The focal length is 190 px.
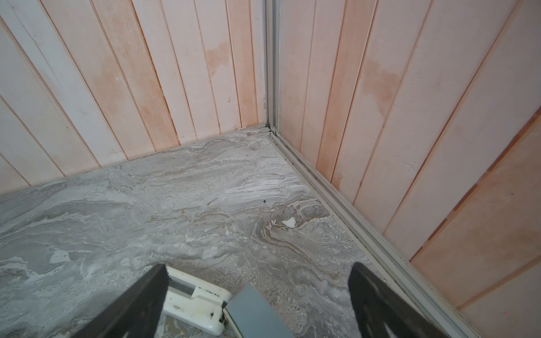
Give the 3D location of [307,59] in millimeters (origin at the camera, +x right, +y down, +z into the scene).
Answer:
(96, -202, 379)

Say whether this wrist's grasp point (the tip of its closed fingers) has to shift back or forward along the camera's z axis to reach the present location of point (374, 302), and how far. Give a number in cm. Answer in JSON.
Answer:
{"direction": "back", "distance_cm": 1.8}

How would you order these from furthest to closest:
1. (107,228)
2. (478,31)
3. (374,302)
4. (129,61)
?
(129,61) → (107,228) → (478,31) → (374,302)

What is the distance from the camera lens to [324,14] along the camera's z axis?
314 millimetres

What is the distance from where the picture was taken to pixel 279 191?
1.225 ft

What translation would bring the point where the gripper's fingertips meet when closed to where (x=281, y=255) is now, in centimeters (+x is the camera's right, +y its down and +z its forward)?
(3.2, 7.1, 18.3)

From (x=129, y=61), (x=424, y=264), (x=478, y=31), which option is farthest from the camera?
(x=129, y=61)

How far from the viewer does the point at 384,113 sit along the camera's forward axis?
0.863 feet

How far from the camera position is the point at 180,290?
22.5 cm

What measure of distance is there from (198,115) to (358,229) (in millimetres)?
444

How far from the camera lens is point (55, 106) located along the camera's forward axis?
1.308 ft

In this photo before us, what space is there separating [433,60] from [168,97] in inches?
19.19

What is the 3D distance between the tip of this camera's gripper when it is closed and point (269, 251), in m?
0.20

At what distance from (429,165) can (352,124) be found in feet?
0.40

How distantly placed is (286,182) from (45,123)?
531mm

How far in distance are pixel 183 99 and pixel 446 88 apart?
1.589 feet

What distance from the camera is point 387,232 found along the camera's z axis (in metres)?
0.31

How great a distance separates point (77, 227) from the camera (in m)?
0.34

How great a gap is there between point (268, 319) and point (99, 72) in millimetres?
518

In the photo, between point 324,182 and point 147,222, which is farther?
point 324,182

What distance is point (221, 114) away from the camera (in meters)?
0.53

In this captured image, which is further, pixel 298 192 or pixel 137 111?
pixel 137 111

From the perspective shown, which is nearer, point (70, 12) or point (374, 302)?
point (374, 302)

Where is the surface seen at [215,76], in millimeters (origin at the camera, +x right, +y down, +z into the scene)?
(-110, -211, 475)

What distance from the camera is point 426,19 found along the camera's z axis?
7.82 inches

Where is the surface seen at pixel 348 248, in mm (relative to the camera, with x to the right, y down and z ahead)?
(131, 113, 278)

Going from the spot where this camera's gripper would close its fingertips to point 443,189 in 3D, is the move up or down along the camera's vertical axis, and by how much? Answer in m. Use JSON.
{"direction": "up", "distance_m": 0.026}
